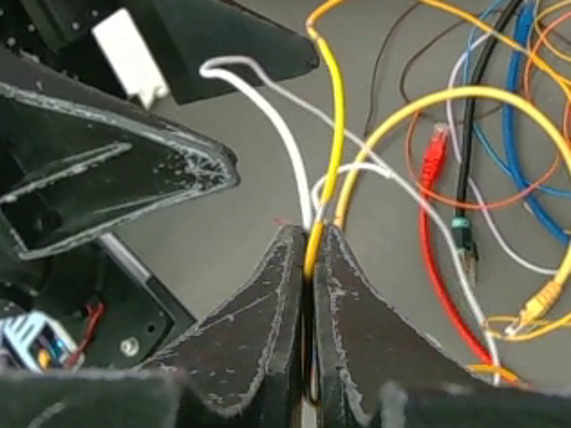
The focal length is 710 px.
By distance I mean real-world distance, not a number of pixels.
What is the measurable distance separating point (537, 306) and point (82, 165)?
0.299 metres

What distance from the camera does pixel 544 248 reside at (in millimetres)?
445

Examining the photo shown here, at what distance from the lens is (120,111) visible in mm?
222

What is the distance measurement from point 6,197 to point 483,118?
34.5 cm

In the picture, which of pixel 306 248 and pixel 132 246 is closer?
pixel 306 248

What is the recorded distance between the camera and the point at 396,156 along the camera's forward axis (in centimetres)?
51.2

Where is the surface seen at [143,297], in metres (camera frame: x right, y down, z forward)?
(-0.111, 0.064, 0.572)

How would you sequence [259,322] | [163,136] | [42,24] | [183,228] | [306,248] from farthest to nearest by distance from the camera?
[183,228], [42,24], [163,136], [306,248], [259,322]

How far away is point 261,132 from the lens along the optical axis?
1.887 feet

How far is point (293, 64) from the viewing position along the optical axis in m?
0.295

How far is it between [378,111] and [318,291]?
1.430 ft

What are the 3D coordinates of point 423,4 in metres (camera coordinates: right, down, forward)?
(0.108, -0.164, 0.536)

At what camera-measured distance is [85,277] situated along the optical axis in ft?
1.878

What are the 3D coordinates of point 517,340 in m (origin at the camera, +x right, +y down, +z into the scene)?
(0.144, 0.078, 0.438)

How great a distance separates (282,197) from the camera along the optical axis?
21.55 inches

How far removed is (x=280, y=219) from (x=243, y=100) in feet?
0.378

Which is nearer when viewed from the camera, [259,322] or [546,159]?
[259,322]

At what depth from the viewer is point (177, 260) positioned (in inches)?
22.82

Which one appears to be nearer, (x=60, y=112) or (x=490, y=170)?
(x=60, y=112)

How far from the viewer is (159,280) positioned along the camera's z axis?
58.3cm

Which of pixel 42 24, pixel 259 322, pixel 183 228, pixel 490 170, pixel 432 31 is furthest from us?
pixel 183 228

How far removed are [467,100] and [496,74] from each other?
0.029 meters

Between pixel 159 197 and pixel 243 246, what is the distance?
0.321 metres
